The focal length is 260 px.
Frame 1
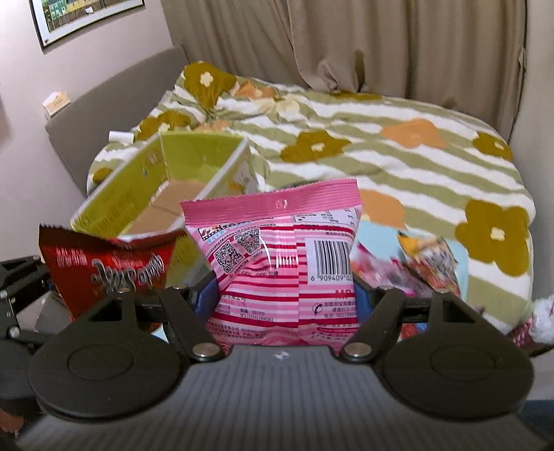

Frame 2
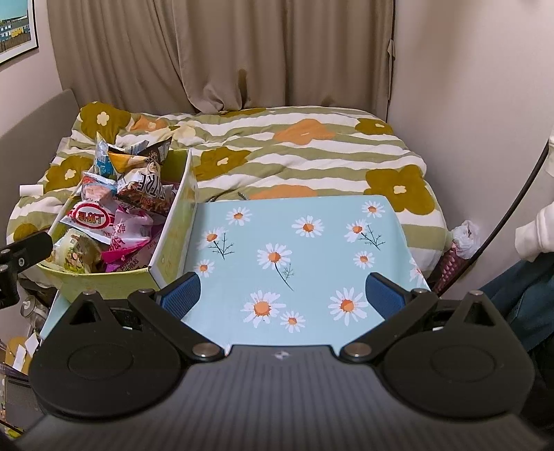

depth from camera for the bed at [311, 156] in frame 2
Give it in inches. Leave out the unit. 39.8
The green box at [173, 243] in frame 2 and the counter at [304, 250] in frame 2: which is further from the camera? counter
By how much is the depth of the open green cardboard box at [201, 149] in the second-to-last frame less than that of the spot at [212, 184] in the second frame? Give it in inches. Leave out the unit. 14.4
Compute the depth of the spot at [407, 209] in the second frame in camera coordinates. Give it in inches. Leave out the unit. 30.3
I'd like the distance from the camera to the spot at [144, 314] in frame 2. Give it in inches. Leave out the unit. 2.8
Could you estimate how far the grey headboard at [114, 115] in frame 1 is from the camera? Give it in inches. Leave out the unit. 44.5
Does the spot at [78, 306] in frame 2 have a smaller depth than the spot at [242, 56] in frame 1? yes
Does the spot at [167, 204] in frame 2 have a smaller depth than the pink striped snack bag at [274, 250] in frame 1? no
